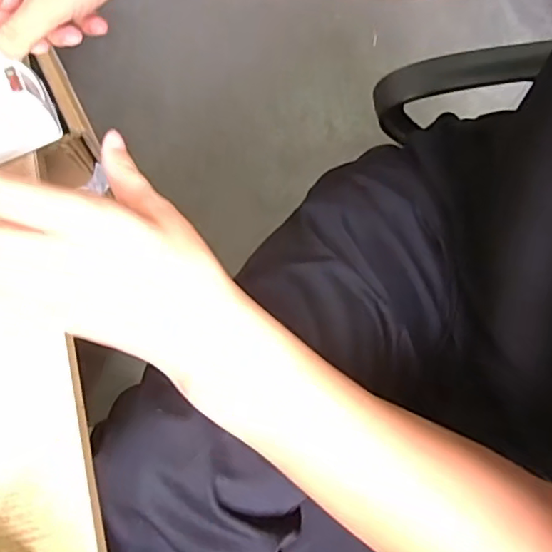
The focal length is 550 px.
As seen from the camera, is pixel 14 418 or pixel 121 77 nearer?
pixel 14 418

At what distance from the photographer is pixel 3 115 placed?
0.357 metres

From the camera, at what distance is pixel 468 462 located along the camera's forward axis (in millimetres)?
345

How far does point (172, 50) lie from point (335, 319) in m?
0.891

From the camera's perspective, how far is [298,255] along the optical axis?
46.3cm

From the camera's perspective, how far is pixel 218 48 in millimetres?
1143

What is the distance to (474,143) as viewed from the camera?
0.545 metres

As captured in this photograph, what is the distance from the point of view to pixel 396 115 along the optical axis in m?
0.633

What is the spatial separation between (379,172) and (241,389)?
29.6 cm

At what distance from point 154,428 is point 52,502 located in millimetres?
74

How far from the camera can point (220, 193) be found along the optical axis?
119.7cm

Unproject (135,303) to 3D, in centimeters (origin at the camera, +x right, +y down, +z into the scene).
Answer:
(-7.8, 1.4, 30.3)

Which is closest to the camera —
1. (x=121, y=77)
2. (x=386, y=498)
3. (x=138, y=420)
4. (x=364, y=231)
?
(x=386, y=498)

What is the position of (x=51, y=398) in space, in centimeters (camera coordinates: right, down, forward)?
(-14.6, 7.7, 35.9)

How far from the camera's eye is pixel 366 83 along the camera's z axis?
47.77 inches

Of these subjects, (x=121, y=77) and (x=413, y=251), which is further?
(x=121, y=77)

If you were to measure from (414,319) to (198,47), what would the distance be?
34.99 inches

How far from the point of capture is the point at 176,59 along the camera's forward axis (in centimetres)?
113.1

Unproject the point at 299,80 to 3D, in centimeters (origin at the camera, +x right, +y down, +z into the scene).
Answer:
(5.1, -44.2, 120.2)

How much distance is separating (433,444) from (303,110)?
100.0 centimetres

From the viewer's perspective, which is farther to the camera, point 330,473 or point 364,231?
point 364,231

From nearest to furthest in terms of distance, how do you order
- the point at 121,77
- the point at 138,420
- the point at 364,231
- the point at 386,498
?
1. the point at 386,498
2. the point at 138,420
3. the point at 364,231
4. the point at 121,77

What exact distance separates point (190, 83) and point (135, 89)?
0.396 ft
